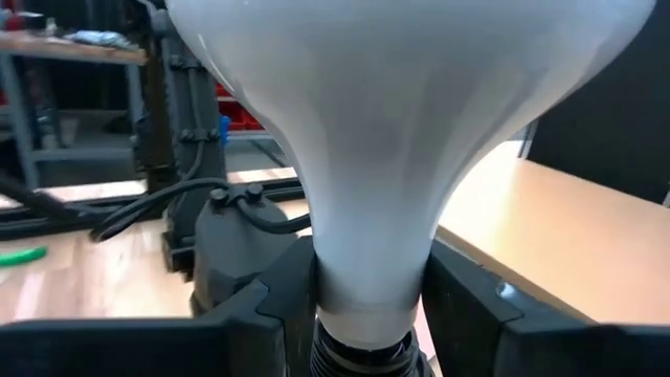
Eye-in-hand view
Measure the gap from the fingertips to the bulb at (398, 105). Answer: about 6 centimeters
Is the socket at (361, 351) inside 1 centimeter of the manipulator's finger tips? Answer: no
